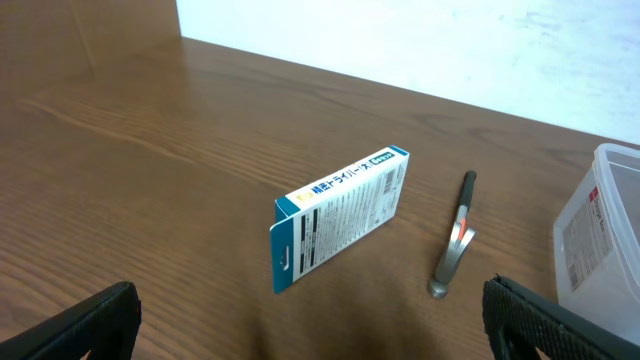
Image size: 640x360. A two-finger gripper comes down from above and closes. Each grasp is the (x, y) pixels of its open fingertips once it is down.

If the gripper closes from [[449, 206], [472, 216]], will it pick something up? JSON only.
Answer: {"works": true}

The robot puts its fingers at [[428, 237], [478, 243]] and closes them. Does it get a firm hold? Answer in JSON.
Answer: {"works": true}

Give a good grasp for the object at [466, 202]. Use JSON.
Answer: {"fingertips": [[443, 215], [473, 227]]}

